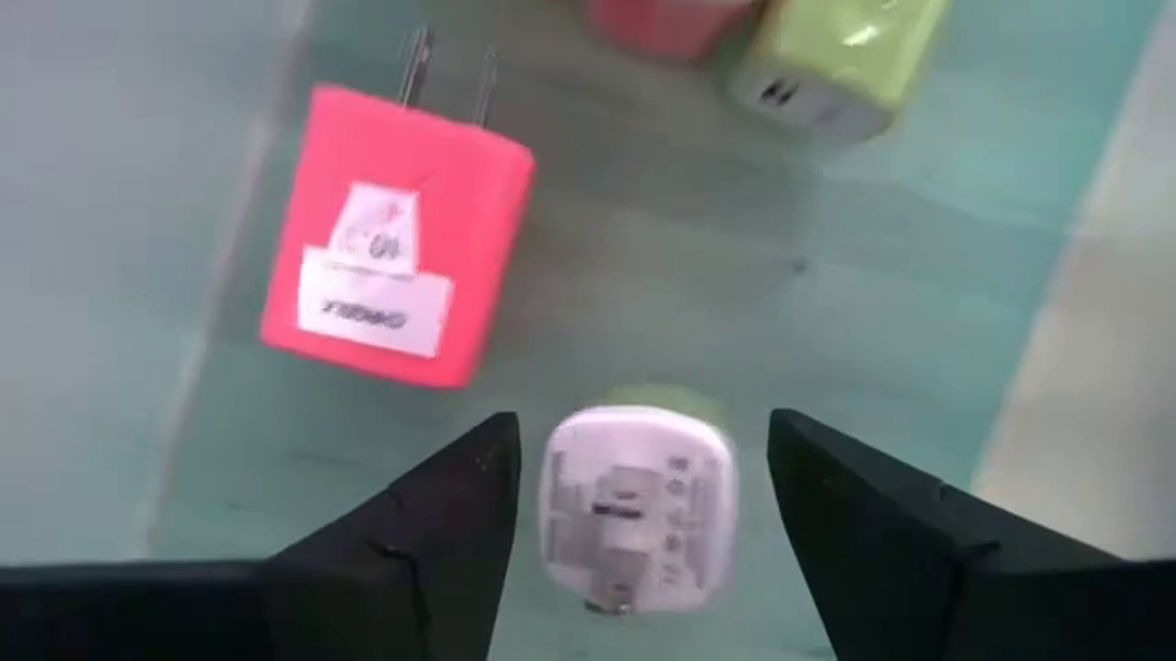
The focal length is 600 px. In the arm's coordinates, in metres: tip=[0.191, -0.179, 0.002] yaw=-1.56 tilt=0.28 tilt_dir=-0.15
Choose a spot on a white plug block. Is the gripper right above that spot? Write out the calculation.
White plug block: pixel (633, 507)
Going straight down, the gripper lands at: (655, 433)
Offset right in the image: about -0.006 m
Offset up in the image: about -0.007 m
Image right, in the arm's axes = (cos(yaw), sin(yaw)) = (cos(-1.56), sin(-1.56)) = (0.011, -1.000)
Image up, in the arm's axes = (-sin(yaw), cos(yaw)) = (1.000, 0.011)
Move = offset right * image right + offset up * image up = -0.006 * (0.011, -1.000) + (-0.007) * (1.000, 0.011) = (-0.007, 0.006) m
Goal = tip + move = (0.191, -0.179) + (-0.007, 0.006) = (0.184, -0.173) m
Distance to move = sqrt((-0.007)^2 + 0.006^2) = 0.009 m
Lined up (within 0.02 m)? 0.009 < 0.02, so yes
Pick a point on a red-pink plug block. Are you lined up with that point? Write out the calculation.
Red-pink plug block: pixel (397, 239)
Going straight down, the gripper lands at: (655, 433)
Offset right in the image: about -0.040 m
Offset up in the image: about 0.033 m
Image right, in the arm's axes = (cos(yaw), sin(yaw)) = (cos(-1.56), sin(-1.56)) = (0.011, -1.000)
Image up, in the arm's axes = (-sin(yaw), cos(yaw)) = (1.000, 0.011)
Move = offset right * image right + offset up * image up = -0.040 * (0.011, -1.000) + 0.033 * (1.000, 0.011) = (0.033, 0.040) m
Goal = tip + move = (0.191, -0.179) + (0.033, 0.040) = (0.224, -0.139) m
Distance to move = sqrt(0.033^2 + 0.040^2) = 0.052 m
Lined up (within 0.02 m)? 0.052 >= 0.02, so no
